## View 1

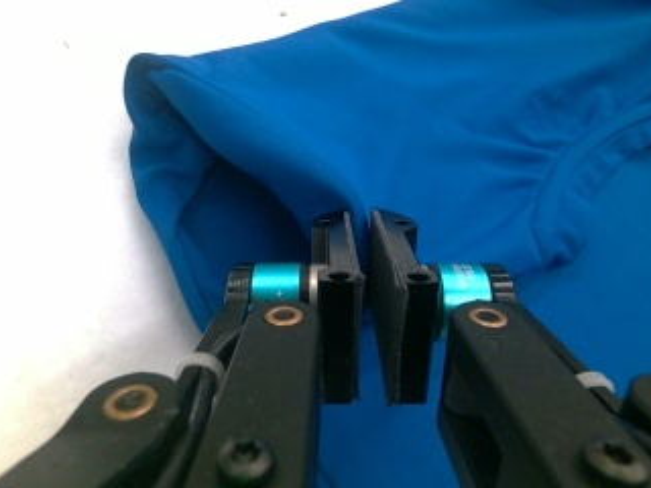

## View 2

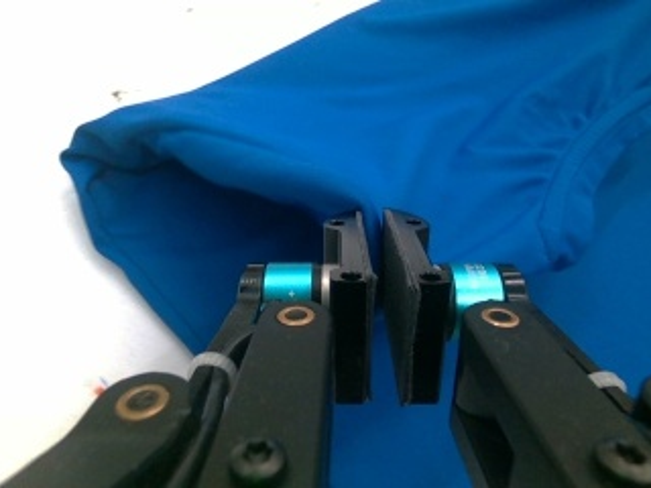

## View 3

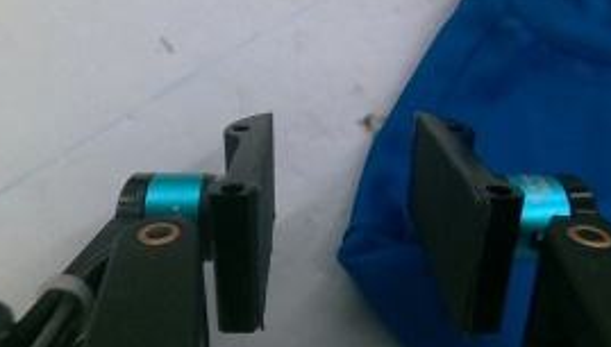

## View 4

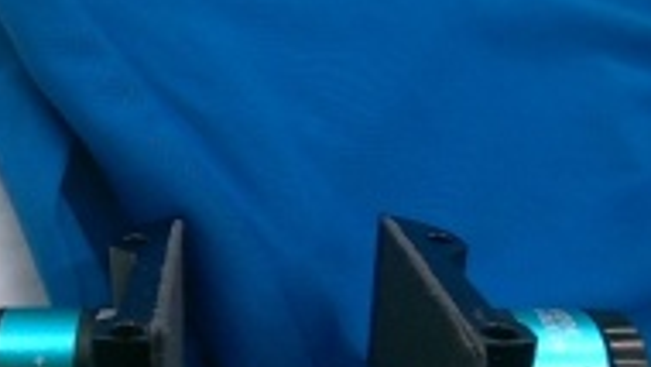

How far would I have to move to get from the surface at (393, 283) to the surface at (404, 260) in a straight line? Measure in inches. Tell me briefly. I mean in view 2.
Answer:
They're about 0.4 inches apart.
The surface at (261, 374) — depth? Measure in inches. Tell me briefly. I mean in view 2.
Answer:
2.4 inches.
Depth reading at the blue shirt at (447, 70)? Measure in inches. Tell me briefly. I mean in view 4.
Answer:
Roughly 7.3 inches.
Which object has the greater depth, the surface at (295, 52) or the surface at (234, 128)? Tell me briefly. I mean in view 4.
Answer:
the surface at (295, 52)
